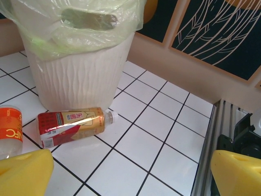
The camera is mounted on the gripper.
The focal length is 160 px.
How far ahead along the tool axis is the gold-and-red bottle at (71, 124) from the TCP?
about 210 mm
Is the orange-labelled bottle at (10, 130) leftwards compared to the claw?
yes
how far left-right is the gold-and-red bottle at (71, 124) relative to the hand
left 125 mm
